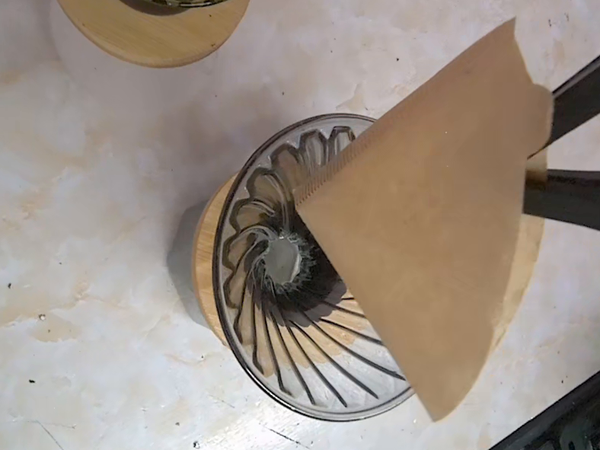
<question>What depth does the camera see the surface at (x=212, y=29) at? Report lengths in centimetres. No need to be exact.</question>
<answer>Looks like 25cm.</answer>
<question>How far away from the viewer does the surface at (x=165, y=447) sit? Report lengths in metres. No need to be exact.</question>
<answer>About 0.33m.</answer>
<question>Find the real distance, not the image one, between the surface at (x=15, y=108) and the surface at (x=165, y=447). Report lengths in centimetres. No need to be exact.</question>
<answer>About 22cm apart.</answer>
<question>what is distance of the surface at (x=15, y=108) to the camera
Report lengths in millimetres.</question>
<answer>I'd estimate 298mm.</answer>
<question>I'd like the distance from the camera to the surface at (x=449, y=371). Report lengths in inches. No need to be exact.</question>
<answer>Looks like 7in.</answer>
